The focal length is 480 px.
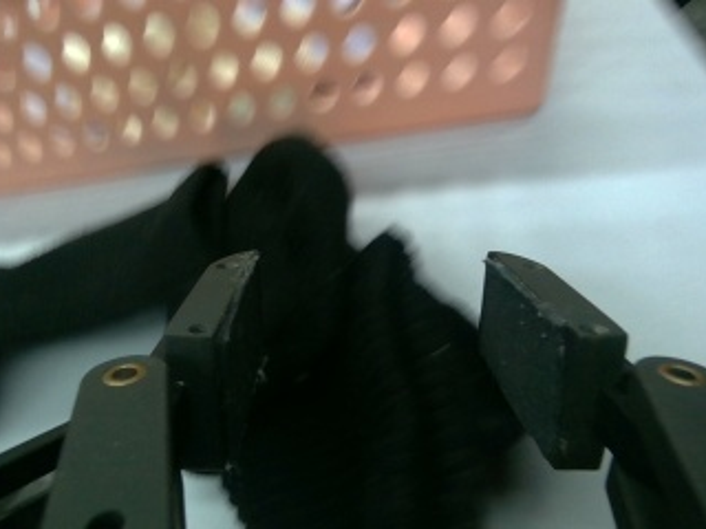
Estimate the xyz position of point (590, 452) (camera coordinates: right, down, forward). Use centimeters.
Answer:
(3.4, 2.7, 7.0)

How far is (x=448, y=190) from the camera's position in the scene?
15.5 centimetres

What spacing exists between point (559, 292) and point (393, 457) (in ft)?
0.128

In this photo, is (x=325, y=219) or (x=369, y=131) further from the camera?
(x=369, y=131)

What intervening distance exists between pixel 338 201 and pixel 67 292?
78 millimetres

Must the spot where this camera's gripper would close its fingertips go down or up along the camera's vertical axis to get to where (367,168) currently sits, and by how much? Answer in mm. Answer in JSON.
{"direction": "up", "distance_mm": 40}

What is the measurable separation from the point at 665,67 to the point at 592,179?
0.061 metres

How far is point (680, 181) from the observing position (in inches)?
5.45

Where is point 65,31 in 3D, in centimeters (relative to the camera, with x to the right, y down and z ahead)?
(-8.9, -7.2, 14.4)

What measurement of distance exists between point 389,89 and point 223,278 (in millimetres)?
102

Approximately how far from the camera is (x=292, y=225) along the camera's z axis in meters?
0.119

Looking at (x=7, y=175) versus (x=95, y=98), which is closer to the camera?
(x=95, y=98)

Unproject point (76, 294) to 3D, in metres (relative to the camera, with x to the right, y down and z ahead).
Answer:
(-0.075, 0.008, 0.127)

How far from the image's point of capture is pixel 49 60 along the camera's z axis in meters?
0.152

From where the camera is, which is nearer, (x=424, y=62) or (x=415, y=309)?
(x=415, y=309)

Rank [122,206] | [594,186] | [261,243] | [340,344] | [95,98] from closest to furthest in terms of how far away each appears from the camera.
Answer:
[340,344] → [261,243] → [594,186] → [95,98] → [122,206]

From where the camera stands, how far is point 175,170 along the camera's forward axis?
7.53 inches

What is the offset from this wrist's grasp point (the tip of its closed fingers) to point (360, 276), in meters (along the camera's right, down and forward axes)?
(-0.003, -0.004, -0.005)

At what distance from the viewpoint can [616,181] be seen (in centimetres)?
14.3

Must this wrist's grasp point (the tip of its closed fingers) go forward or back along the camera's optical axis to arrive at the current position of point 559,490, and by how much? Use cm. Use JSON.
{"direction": "back", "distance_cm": 2.8}

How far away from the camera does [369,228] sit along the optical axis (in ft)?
0.502

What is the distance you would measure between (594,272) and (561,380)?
69 mm

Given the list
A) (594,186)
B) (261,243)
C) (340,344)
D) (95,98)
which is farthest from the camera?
(95,98)

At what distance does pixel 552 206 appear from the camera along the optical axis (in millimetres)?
143

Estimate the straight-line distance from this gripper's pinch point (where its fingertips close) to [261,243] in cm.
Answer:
3.1

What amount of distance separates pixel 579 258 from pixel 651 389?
7.3cm

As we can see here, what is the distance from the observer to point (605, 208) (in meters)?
0.138
